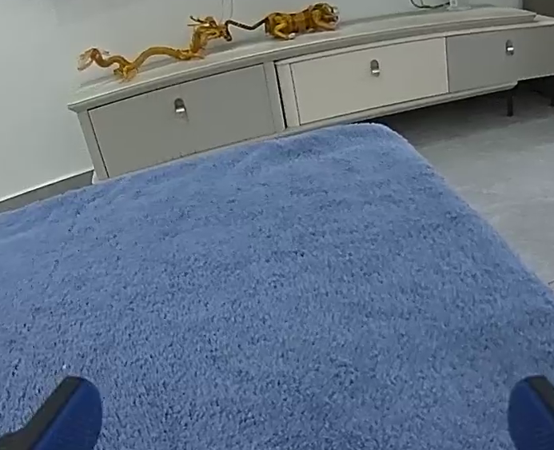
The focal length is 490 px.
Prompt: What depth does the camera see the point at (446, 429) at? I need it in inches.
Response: About 7.9 inches from the camera.

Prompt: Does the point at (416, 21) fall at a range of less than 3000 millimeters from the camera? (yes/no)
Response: yes

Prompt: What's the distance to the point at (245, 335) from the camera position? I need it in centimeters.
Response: Roughly 28.3 centimeters.

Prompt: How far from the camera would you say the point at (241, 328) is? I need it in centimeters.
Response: Maybe 28.8 centimeters.

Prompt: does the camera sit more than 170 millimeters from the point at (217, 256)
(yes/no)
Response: yes

